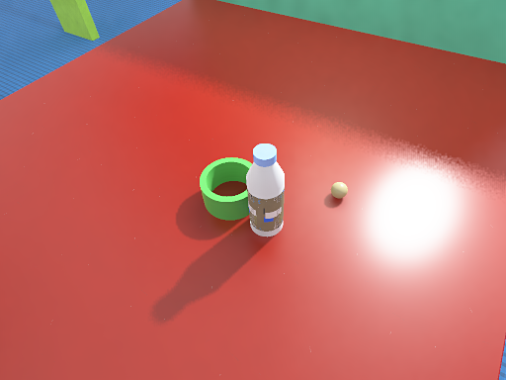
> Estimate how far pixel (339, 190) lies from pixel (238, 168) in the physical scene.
About 6.8 in.
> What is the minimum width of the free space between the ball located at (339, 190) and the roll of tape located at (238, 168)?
About 4.7 in.
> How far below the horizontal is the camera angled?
About 49°.
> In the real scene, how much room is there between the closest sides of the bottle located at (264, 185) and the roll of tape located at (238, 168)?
About 0.2 in.
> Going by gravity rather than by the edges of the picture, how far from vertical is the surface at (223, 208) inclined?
About 0°.
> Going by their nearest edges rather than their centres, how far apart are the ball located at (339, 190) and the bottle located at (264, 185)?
About 3.7 in.
